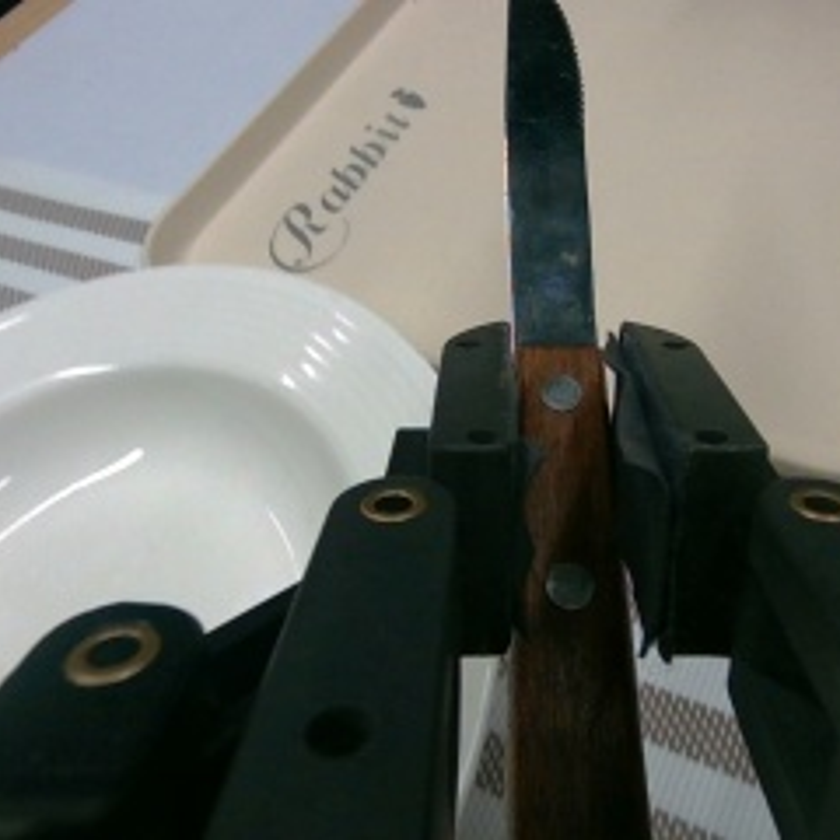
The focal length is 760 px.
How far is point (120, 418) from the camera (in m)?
0.214
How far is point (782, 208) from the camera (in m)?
0.232
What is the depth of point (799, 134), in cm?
25.0
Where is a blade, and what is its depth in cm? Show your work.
Location: (544, 120)
Opposite edges: (510, 175), (583, 171)
Size in the image = √((583 − 510)² + (175 − 171)²) = 73 px
Actual size ≈ 1.2 cm
Distance from the camera = focal length × actual size / size in the image = 760 × 1.2 / 73 = 12.5 cm
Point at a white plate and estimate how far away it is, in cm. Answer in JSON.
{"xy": [110, 453], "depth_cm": 21.4}
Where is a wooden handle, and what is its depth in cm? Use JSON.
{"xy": [579, 796], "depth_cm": 8.1}
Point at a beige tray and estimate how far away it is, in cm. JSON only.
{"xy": [817, 131], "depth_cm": 24.9}
